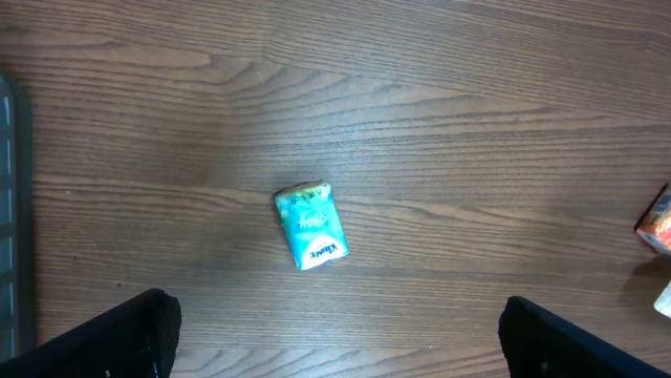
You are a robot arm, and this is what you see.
- distance from camera to the teal packet at (306, 205): 31.0 centimeters
- estimated width of the teal packet at (306, 205): 5.0 centimeters
- the teal packet at (306, 205) actual length: 7.7 centimeters
